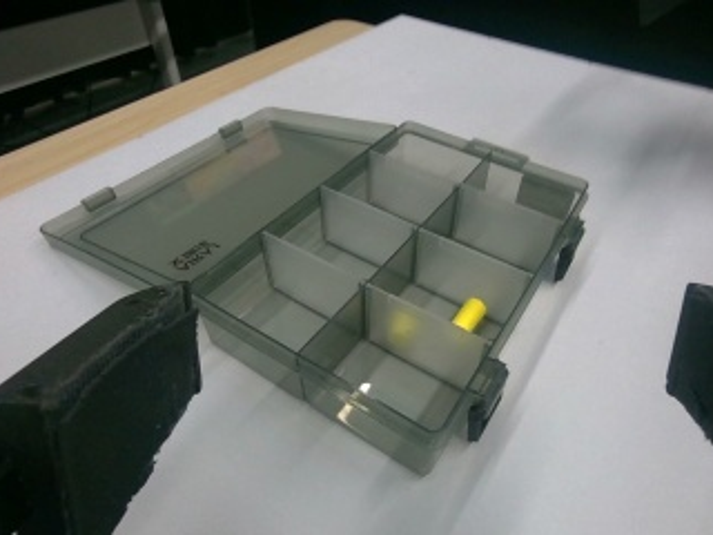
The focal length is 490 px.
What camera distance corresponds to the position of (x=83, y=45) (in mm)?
1620

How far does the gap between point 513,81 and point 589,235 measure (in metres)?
0.24

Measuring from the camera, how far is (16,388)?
0.185ft

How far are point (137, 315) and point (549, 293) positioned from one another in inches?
9.80

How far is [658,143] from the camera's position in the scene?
15.63 inches

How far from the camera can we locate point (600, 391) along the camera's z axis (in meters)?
0.23

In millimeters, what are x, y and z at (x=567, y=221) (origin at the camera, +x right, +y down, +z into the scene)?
(115, -25, 256)

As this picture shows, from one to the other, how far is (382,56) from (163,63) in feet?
5.07

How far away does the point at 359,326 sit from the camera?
23.9 cm

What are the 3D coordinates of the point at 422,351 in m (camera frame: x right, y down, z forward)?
(0.031, 0.039, 0.227)

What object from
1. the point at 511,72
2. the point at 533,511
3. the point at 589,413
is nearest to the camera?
the point at 533,511

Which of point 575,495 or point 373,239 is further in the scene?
point 373,239

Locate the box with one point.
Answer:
[364, 277]

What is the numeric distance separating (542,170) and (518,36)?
0.46m

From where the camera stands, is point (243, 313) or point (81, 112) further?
point (81, 112)

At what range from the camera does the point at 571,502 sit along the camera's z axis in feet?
0.64

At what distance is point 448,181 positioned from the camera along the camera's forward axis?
0.928ft

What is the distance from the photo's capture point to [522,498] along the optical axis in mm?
195
